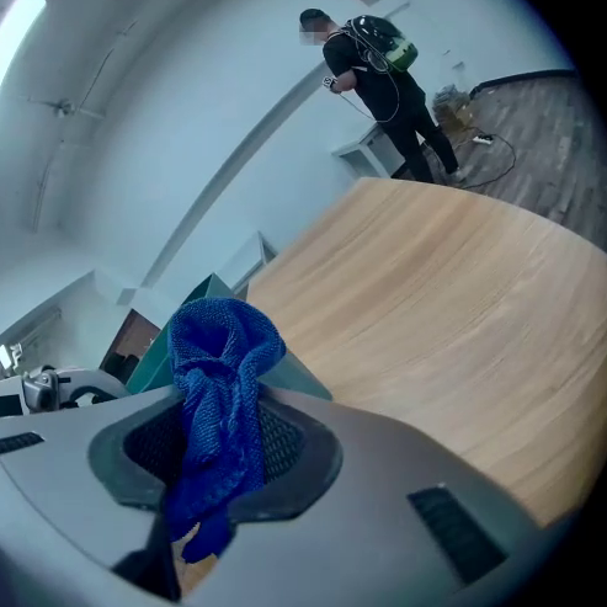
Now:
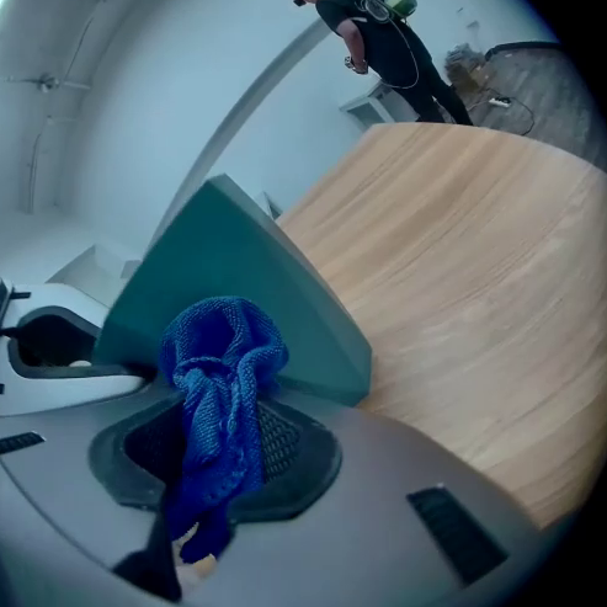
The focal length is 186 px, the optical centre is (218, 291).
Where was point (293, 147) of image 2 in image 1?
[288, 190]
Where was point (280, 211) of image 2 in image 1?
[274, 251]
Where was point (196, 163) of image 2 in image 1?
[197, 200]
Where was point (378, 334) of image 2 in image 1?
[341, 384]
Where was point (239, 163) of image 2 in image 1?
[237, 204]
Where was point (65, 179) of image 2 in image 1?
[72, 203]
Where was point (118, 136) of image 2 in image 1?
[126, 169]
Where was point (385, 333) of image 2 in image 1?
[348, 383]
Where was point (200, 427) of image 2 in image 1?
on the gripper
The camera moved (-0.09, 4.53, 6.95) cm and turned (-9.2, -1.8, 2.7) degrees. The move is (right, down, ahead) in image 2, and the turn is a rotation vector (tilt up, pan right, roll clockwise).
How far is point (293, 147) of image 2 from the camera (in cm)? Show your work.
Same point in image 1: (288, 190)
Lens distortion: too large to triangulate
Depth ≈ 155.5 cm
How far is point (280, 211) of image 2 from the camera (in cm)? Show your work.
Same point in image 1: (274, 251)
Lens distortion: too large to triangulate
Depth ≈ 201.4 cm
